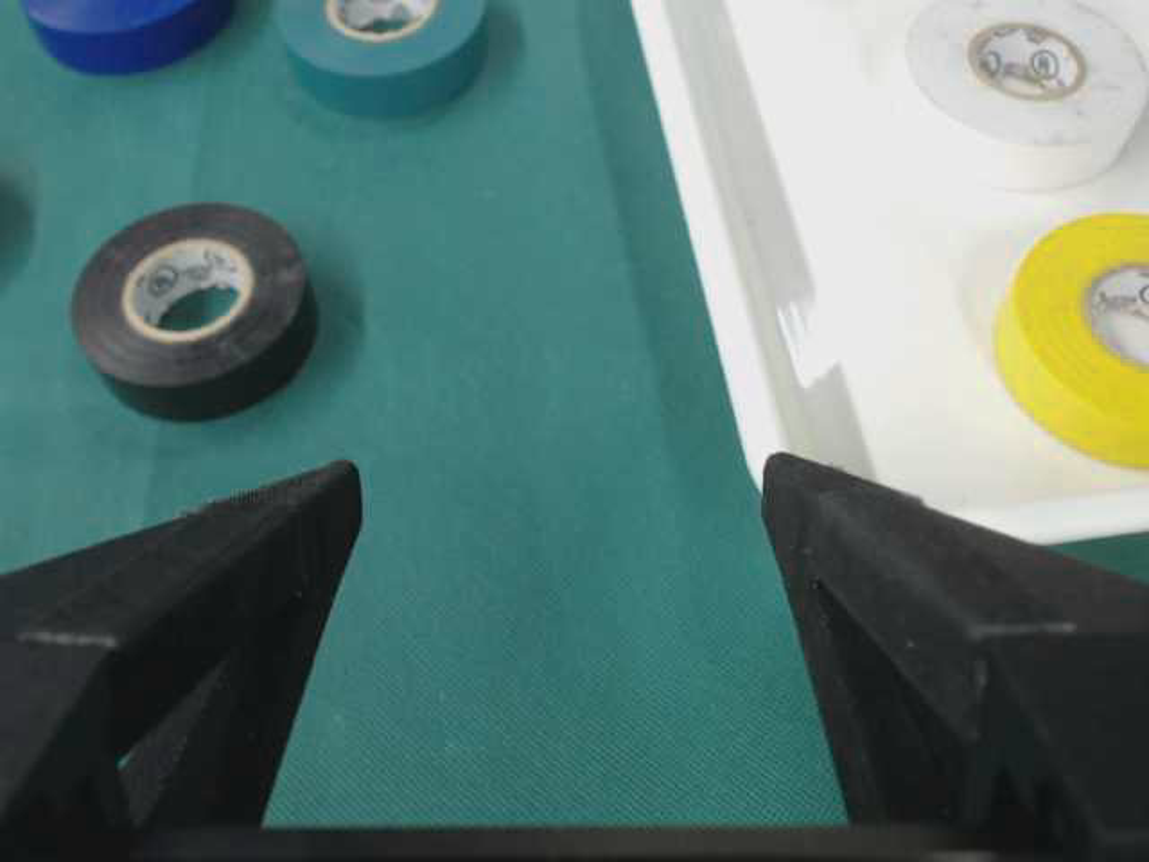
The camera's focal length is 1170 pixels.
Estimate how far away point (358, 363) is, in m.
0.336
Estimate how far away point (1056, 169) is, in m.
0.354
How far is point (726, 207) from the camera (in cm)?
32.1
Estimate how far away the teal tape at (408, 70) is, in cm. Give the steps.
True span: about 6.3 cm
Edges: (293, 58), (483, 58)
Span in the image = 483 - 293 = 190 px
Distance = focal length * true span / span in the image = 1170 * 6.3 / 190 = 38.8 cm
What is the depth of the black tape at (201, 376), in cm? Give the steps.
True span: about 6.3 cm
Edges: (88, 355), (305, 269)
Span in the image = sqrt((305 - 88)^2 + (355 - 269)^2) = 233 px
Distance = focal length * true span / span in the image = 1170 * 6.3 / 233 = 31.6 cm
